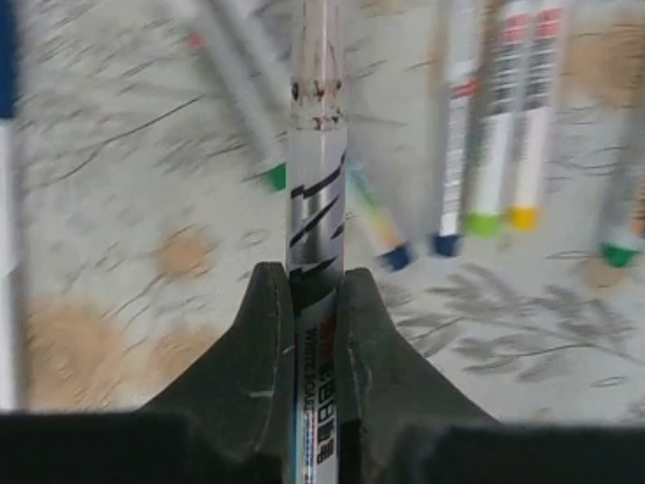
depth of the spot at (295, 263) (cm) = 13.2
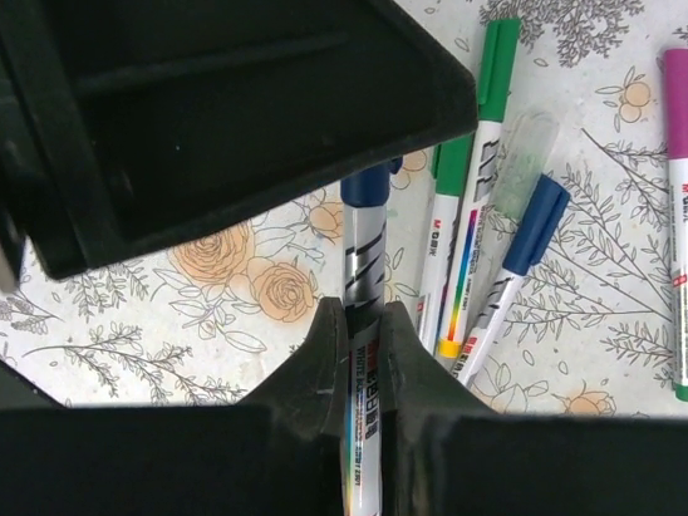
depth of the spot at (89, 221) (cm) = 7.1
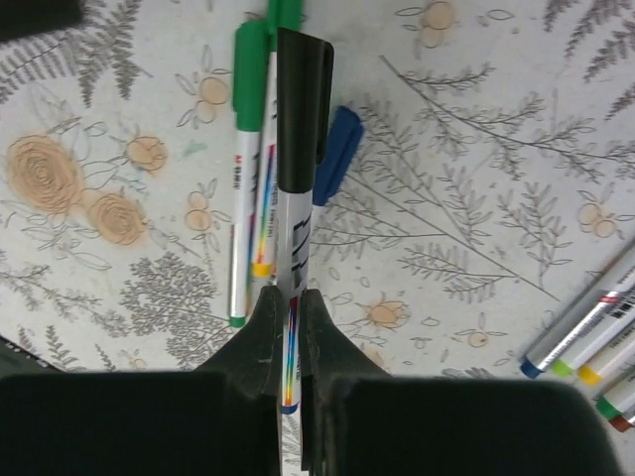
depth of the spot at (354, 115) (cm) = 17.6
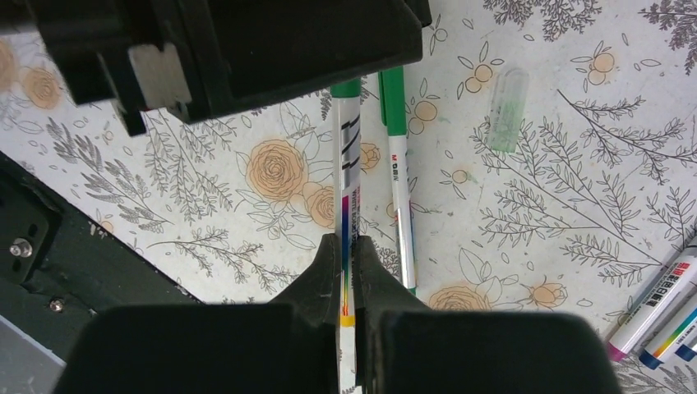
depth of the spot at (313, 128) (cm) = 21.6
